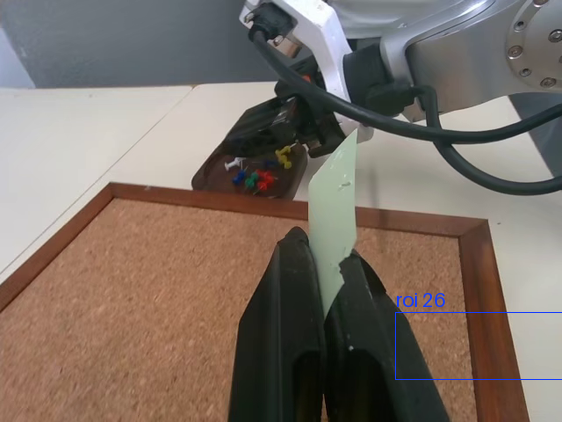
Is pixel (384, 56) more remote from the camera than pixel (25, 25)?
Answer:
no
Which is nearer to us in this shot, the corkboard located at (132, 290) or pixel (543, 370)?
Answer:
pixel (543, 370)
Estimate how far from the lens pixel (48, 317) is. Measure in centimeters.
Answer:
20.0 cm
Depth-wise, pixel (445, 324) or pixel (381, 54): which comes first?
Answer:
pixel (445, 324)
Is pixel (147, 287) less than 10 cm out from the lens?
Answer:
no
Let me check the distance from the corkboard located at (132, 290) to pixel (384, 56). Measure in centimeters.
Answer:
20.2 cm
